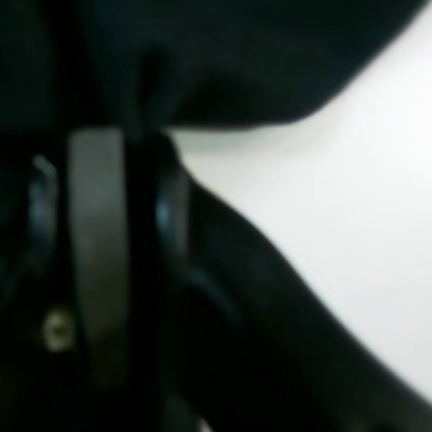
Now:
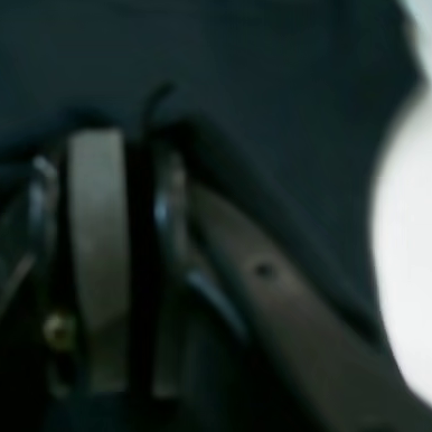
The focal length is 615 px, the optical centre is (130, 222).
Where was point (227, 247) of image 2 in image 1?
on the gripper
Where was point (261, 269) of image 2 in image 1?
on the gripper
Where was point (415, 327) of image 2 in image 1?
out of view
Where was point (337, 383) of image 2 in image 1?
on the gripper
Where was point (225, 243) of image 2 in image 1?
on the gripper
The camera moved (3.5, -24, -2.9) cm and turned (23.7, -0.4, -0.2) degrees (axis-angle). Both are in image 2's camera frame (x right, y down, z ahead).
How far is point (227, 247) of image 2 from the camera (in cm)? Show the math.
Match in image 1: it moves with the camera, so can't triangulate
Estimated depth ≈ 8.5 cm
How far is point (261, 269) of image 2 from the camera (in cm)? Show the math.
Match in image 1: it moves with the camera, so can't triangulate
Estimated depth ≈ 8.1 cm
